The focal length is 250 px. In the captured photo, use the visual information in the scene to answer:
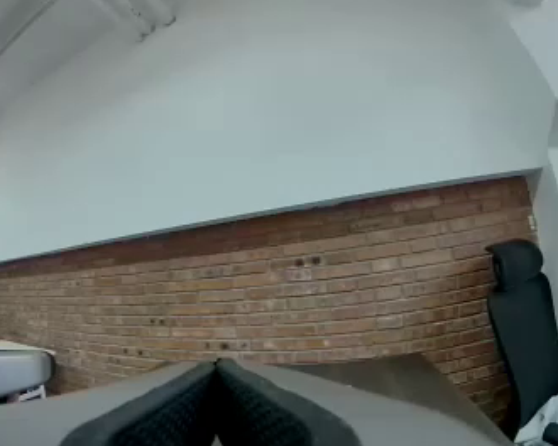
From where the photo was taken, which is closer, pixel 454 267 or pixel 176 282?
pixel 454 267

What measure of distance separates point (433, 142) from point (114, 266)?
170.6 cm

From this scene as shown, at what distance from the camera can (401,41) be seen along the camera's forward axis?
108.0 cm

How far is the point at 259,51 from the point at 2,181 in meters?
2.398

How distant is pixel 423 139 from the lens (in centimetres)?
99.7

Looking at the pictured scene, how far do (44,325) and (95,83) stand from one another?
1.822m

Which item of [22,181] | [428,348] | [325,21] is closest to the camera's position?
[428,348]

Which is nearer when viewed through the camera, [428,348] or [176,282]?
[428,348]

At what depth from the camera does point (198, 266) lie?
1.189 metres

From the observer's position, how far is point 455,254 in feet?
3.409

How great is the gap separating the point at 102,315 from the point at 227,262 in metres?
0.872

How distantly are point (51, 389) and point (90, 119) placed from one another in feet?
6.565

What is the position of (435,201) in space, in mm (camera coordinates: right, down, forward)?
(691, -94, 1087)

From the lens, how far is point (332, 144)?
1051mm

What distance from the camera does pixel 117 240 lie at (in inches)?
46.24

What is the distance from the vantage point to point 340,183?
1021 millimetres

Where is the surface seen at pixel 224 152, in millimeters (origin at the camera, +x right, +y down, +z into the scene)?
(-242, -321, 1118)

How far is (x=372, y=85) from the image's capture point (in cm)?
106.6

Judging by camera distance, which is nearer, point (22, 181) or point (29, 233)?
point (29, 233)

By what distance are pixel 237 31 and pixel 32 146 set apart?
1787 mm

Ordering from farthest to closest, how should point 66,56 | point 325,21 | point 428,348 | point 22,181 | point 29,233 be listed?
point 66,56 > point 22,181 > point 29,233 > point 325,21 > point 428,348

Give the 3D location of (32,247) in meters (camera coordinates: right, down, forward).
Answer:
(-1.665, 0.160, 1.239)

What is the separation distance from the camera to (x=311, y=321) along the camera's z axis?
42.34 inches
